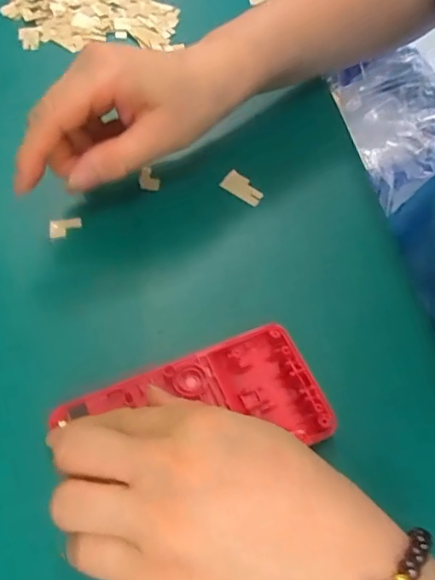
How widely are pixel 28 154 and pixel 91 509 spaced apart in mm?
171

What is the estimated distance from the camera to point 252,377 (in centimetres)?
25.7

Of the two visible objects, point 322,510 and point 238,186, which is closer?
point 322,510

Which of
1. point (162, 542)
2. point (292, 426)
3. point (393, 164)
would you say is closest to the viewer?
point (162, 542)

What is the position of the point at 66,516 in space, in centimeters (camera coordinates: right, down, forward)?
(-5.2, 7.8, 17.5)

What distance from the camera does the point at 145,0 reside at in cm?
43.5

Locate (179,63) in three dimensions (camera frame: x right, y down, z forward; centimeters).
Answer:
(-2.0, -11.8, 27.5)

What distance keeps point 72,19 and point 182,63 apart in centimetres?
19.1

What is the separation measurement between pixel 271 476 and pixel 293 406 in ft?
0.227

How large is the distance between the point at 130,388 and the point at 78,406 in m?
0.025

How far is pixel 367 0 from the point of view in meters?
0.338

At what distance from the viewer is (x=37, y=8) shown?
0.420 m

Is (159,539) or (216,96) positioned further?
(216,96)

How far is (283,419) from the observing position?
0.242m

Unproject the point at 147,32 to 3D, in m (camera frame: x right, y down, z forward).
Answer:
(-0.055, -0.200, 0.411)

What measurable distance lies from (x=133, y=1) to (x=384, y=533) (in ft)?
1.410

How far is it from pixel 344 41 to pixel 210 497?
0.968 feet

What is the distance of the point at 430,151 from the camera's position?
56.2cm

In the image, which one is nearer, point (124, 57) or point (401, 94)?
point (124, 57)

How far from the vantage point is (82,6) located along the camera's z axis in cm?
42.1

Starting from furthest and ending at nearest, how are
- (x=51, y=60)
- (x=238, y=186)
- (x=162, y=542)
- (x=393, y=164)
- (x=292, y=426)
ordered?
(x=393, y=164), (x=51, y=60), (x=238, y=186), (x=292, y=426), (x=162, y=542)

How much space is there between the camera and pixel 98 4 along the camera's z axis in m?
0.426

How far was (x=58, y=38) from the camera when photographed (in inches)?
15.86
